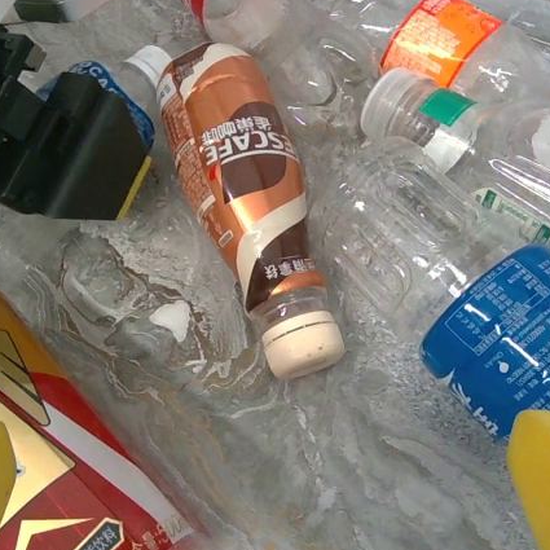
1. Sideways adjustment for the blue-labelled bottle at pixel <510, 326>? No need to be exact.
Right 0.08 meters
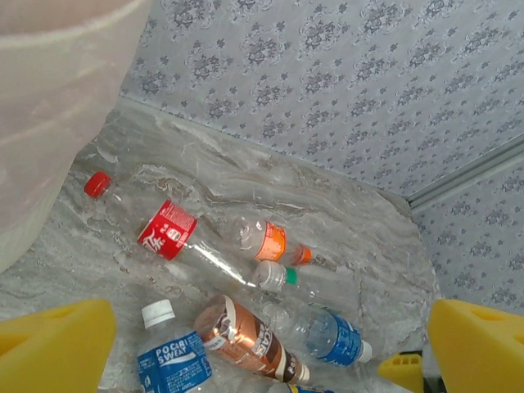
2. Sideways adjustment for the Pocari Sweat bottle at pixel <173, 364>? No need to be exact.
Left 0.09 meters
